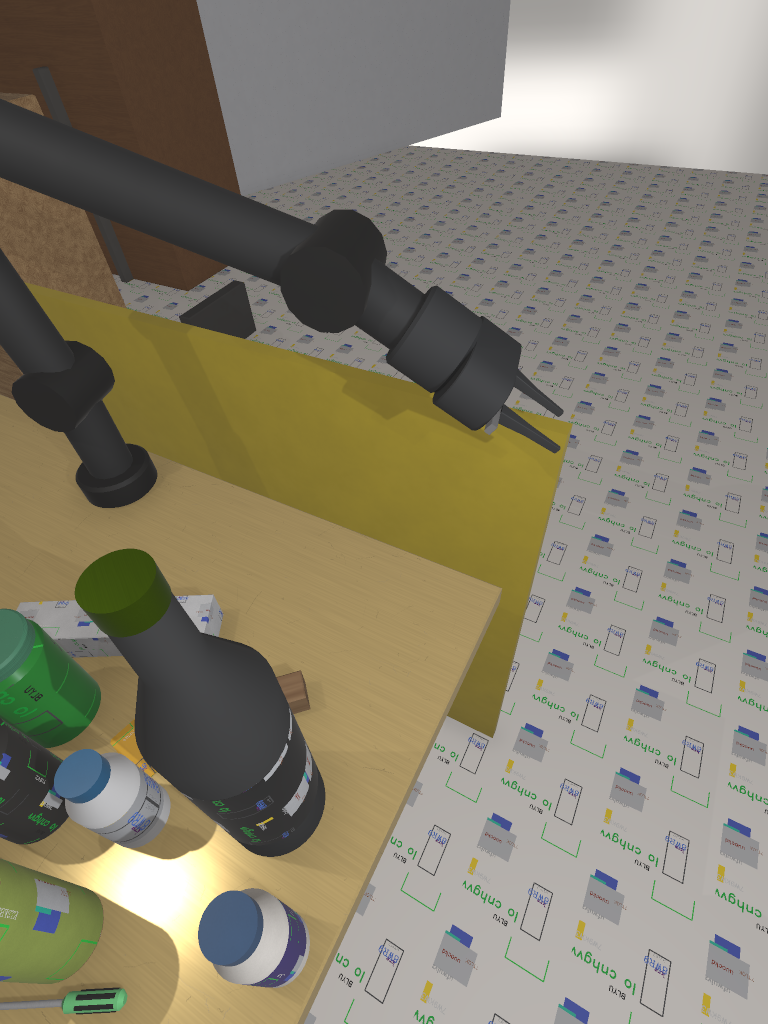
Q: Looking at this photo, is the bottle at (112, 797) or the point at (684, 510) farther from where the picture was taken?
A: The point at (684, 510).
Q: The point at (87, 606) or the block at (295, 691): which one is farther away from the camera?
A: The block at (295, 691).
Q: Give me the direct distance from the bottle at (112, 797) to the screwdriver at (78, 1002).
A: About 124 mm.
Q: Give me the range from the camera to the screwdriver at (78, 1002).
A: About 343 mm.
